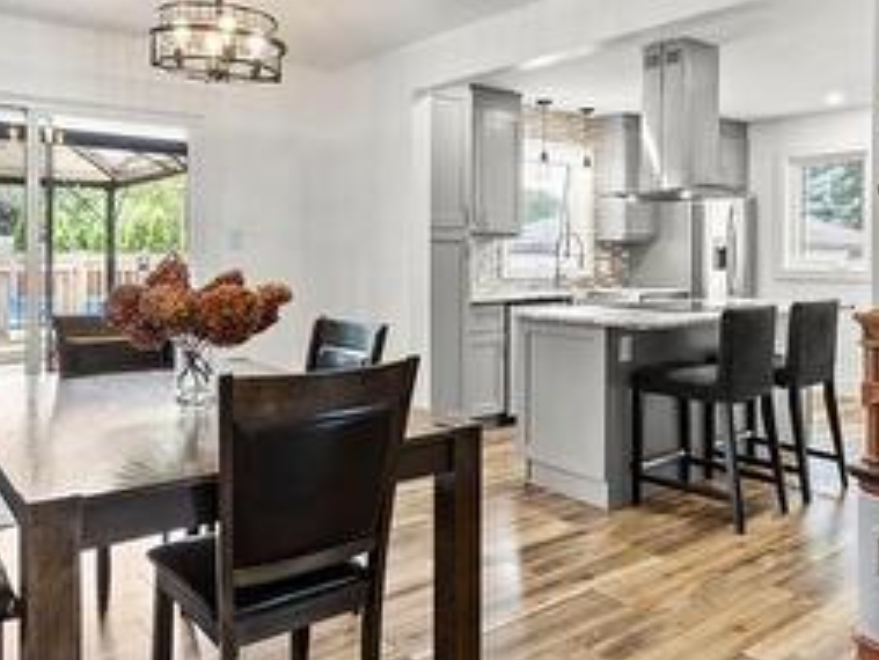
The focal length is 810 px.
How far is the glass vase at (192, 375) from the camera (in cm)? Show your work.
Endpoints: (194, 337), (194, 406)
Physical size ≈ 20.0 cm
Size in pixels = 406 - 337 = 69 px
Depth = focal length × physical size / size in pixels = 810 × 20.0 / 69 = 234.8 cm
